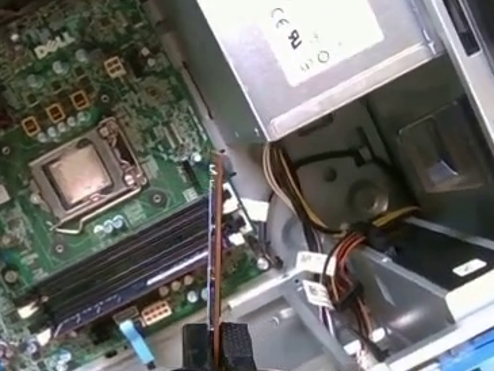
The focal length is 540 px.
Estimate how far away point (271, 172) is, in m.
0.36
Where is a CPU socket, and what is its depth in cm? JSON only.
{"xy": [92, 172], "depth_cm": 35.7}
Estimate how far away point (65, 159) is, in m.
0.36
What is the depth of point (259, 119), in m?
0.22
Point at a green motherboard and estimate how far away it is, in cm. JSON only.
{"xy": [41, 148], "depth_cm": 35.9}
